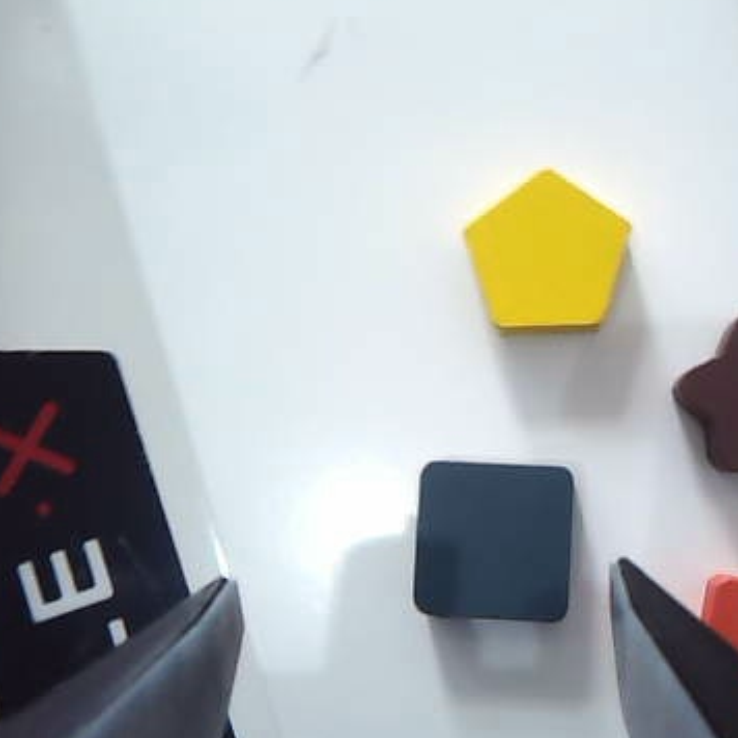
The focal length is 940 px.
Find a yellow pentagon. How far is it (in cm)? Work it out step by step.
Pixel: (546, 245)
Opposite edges: (545, 170), (549, 326)
Size in pixels = sqrt((549 - 545)^2 + (326 - 170)^2) = 156 px
Actual size ≈ 3.3 cm
Depth = focal length * actual size / size in pixels = 940 * 3.3 / 156 = 19.9 cm
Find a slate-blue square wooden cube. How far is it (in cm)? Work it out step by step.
Pixel: (496, 523)
Opposite edges: (418, 537), (571, 544)
Size in pixels = sqrt((571 - 418)^2 + (544 - 537)^2) = 153 px
Actual size ≈ 3.2 cm
Depth = focal length * actual size / size in pixels = 940 * 3.2 / 153 = 19.7 cm
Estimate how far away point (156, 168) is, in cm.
22.3
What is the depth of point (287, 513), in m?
0.22
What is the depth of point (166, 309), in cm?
22.1
